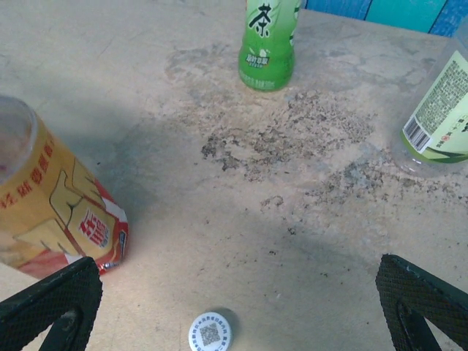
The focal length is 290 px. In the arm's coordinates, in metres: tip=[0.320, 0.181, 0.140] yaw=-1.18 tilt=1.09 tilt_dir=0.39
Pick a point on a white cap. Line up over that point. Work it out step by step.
White cap: pixel (210, 333)
Where the gripper would land: (240, 325)
Gap right in the picture ≈ -0.021 m
Gap up in the picture ≈ -0.006 m
Picture right, in the arm's axes = (cos(yaw), sin(yaw)) = (cos(-1.18), sin(-1.18)) = (0.381, -0.925)
Picture up, in the arm's axes = (-sin(yaw), cos(yaw)) = (0.925, 0.381)
Move = gap right × picture right + gap up × picture up = -0.021 × (0.381, -0.925) + (-0.006) × (0.925, 0.381) = (-0.014, 0.017) m
New position = tip + move = (0.320, 0.181) + (-0.014, 0.017) = (0.306, 0.198) m
Length of the move = √((-0.014)² + 0.017²) = 0.022 m
Lined up before moving (within 0.02 m)? 0.022 ≥ 0.02, so no
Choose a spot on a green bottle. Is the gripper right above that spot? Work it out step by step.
Green bottle: pixel (267, 50)
Where the gripper would land: (240, 325)
Gap right in the picture ≈ 0.031 m
Gap up in the picture ≈ 0.249 m
Picture right, in the arm's axes = (cos(yaw), sin(yaw)) = (cos(-1.18), sin(-1.18)) = (0.381, -0.925)
Picture up, in the arm's axes = (-sin(yaw), cos(yaw)) = (0.925, 0.381)
Move = gap right × picture right + gap up × picture up = 0.031 × (0.381, -0.925) + 0.249 × (0.925, 0.381) = (0.242, 0.066) m
New position = tip + move = (0.320, 0.181) + (0.242, 0.066) = (0.562, 0.247) m
Length of the move = √(0.242² + 0.066²) = 0.251 m
Lined up (within 0.02 m)? 0.251 ≥ 0.02, so no
